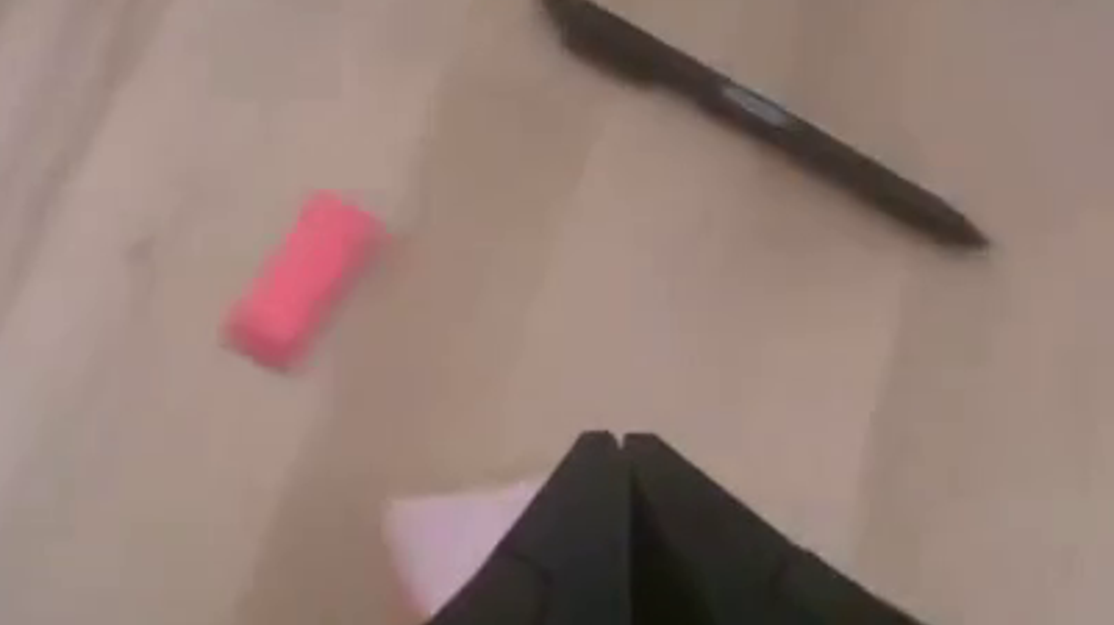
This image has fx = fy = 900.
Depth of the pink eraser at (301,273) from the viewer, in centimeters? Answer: I'd estimate 24 centimeters.
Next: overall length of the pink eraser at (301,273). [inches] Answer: Looks like 2 inches.
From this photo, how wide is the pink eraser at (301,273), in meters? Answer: That'd be about 0.02 meters.
